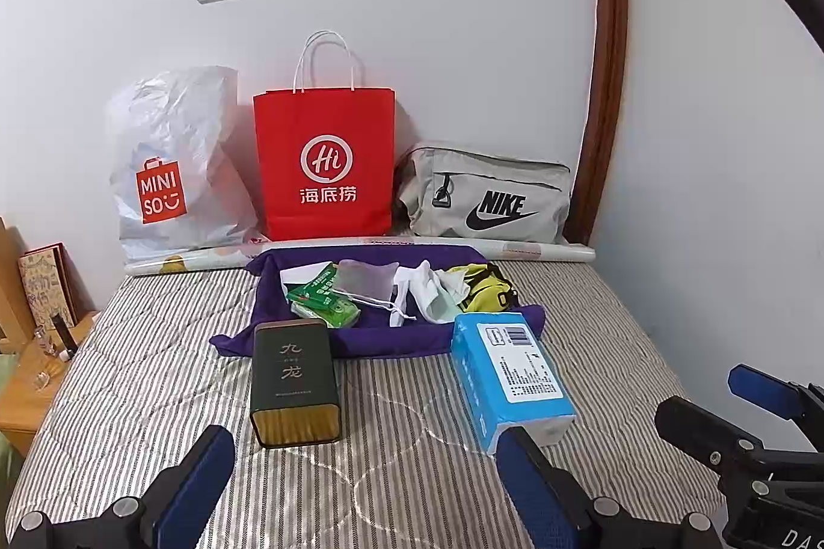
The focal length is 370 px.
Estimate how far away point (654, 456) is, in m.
0.32
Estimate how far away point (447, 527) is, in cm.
28.5
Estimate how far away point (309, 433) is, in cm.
33.5
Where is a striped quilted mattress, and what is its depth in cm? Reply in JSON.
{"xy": [372, 514], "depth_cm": 29.4}
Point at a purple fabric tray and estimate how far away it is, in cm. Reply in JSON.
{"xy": [384, 340], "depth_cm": 42.6}
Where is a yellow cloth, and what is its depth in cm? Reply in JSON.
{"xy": [483, 286], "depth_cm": 47.7}
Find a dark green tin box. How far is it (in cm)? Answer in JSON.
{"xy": [295, 382], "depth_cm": 32.6}
